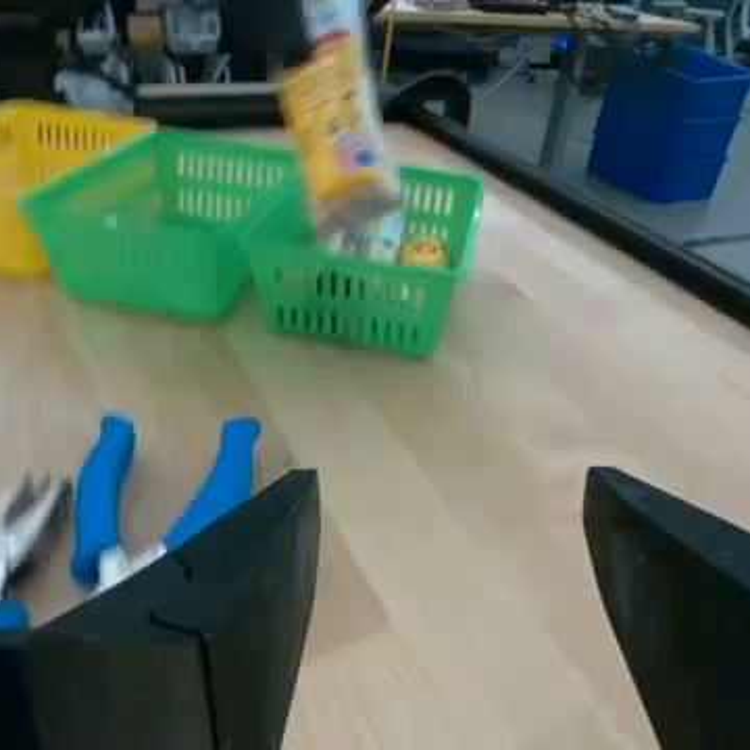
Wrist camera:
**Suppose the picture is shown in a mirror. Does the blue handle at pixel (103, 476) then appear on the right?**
yes

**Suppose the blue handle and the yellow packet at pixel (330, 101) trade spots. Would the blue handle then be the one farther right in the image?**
yes

